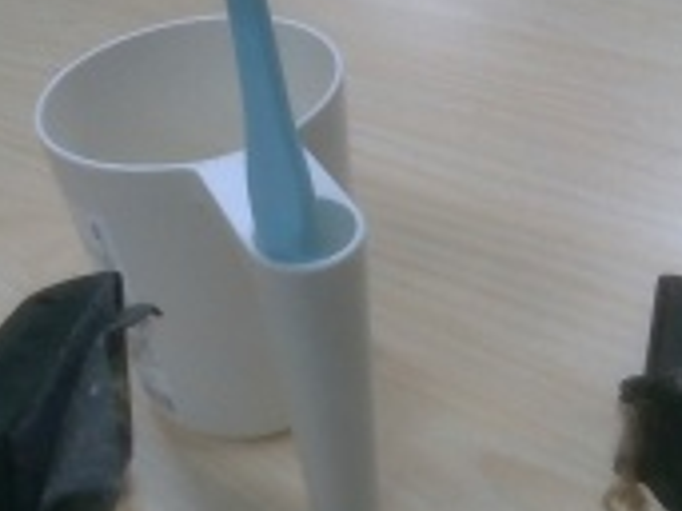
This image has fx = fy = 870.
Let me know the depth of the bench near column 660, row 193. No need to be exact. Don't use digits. Three hundred eleven millimetres.
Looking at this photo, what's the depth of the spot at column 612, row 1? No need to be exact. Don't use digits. Four hundred twenty-one millimetres.
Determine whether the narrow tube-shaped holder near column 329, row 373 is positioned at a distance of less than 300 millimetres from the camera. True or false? True.
